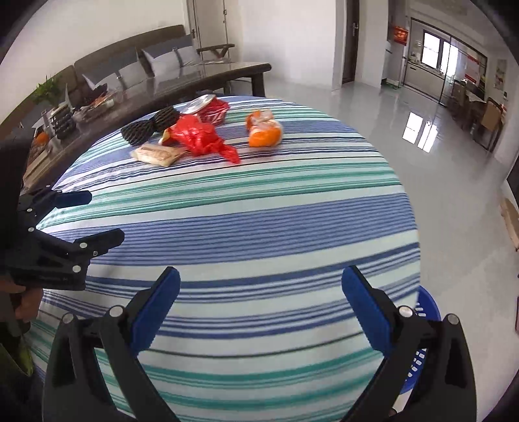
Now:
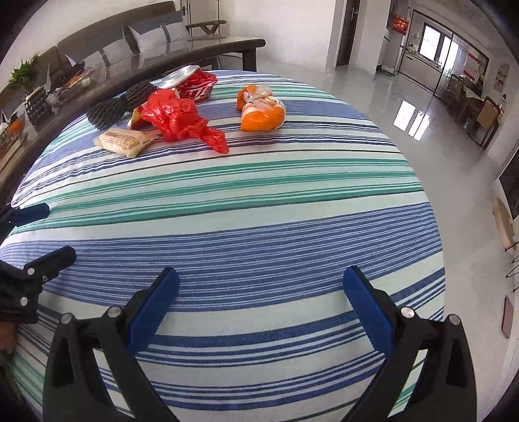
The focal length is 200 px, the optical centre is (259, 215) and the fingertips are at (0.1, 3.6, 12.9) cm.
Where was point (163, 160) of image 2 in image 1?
[191, 169]
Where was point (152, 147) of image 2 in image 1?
[181, 159]
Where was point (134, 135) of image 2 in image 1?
[166, 150]
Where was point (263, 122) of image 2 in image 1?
[265, 139]
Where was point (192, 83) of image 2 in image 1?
[209, 110]
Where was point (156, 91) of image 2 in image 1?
[182, 116]
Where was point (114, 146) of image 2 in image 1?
[150, 158]
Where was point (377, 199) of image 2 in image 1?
[354, 190]
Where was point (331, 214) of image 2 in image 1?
[314, 201]
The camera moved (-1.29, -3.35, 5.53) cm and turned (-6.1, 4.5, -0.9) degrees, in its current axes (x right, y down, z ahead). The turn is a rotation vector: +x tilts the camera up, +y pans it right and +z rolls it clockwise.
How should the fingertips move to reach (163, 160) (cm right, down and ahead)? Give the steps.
Match in image 1: (191, 169)
Lens distortion: too large to triangulate
Depth by eye ≈ 17.6 cm
Right of the camera ≈ -9.5 cm
Down from the camera ≈ -5.4 cm
Offset = (right, down, depth) − fingertips = (-9.5, -5.4, 17.6) − (0.1, 3.6, 12.9) = (-9.6, -9.0, 4.7) cm
Between the fingers? no
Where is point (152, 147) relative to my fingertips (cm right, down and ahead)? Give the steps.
Match in image 1: (181, 159)
Lens distortion: too large to triangulate
Depth by eye ≈ 18.9 cm
Right of the camera ≈ -11.9 cm
Down from the camera ≈ -7.5 cm
Offset = (right, down, depth) − fingertips = (-11.9, -7.5, 18.9) − (0.1, 3.6, 12.9) = (-12.0, -11.1, 6.0) cm
Between the fingers? no
